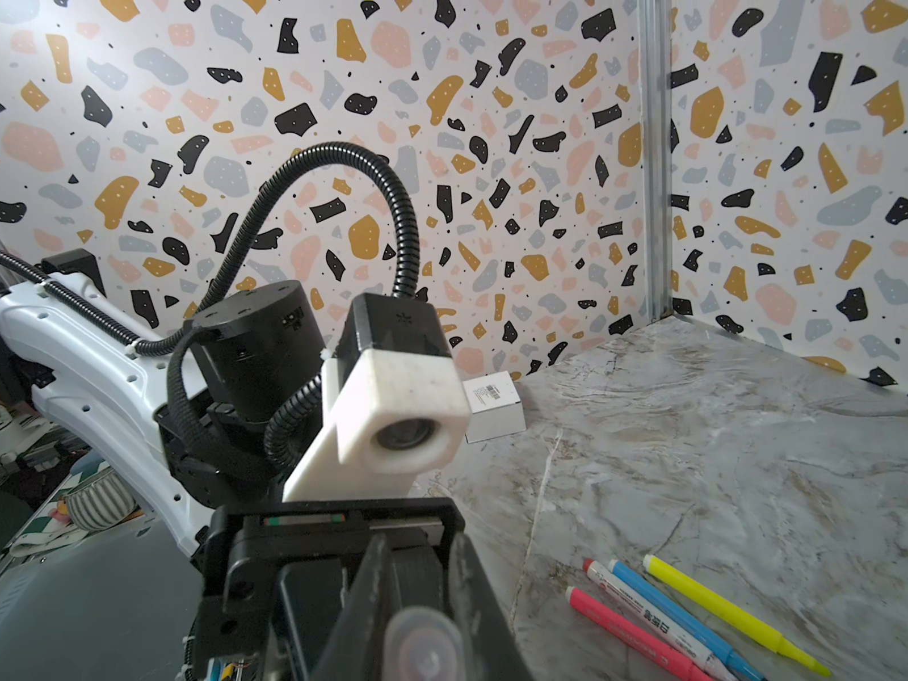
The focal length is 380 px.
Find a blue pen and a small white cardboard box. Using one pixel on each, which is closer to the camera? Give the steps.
Blue pen: at (721, 648), depth ≈ 29.1 cm
Small white cardboard box: at (497, 417), depth ≈ 56.5 cm
Depths: 29.1 < 56.5
Closer to the camera: blue pen
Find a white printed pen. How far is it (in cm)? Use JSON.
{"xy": [664, 627], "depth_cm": 31.1}
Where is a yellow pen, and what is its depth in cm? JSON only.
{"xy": [664, 571], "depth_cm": 34.9}
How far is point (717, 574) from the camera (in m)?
0.346
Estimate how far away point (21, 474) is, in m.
0.993
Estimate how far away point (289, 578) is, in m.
0.118
